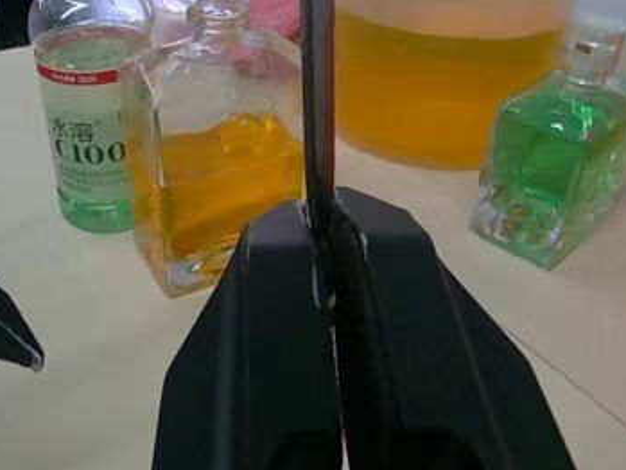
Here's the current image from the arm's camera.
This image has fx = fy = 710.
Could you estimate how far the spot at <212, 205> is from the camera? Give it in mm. 346
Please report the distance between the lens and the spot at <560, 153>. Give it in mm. 379
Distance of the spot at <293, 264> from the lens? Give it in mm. 75
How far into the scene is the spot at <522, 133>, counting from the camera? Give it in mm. 385
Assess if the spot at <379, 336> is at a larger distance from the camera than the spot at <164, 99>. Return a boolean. False
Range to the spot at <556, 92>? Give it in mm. 388
